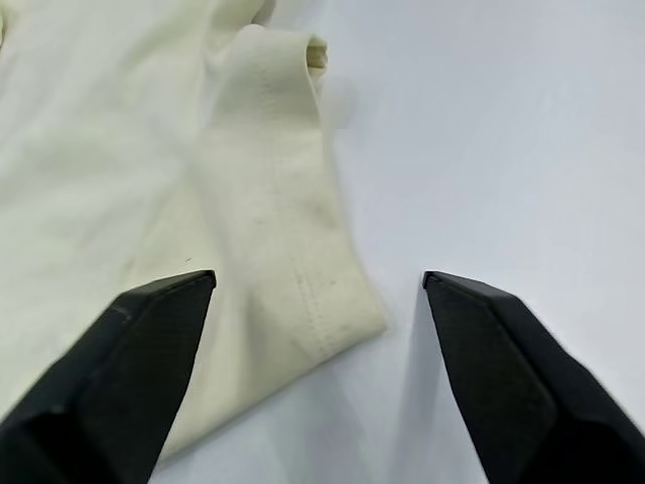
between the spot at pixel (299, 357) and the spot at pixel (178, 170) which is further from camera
The spot at pixel (178, 170).
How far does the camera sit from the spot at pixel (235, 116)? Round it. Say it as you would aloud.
Thirteen centimetres.
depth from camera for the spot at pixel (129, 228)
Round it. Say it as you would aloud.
Fourteen centimetres.
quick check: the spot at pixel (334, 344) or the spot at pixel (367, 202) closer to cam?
The spot at pixel (334, 344).
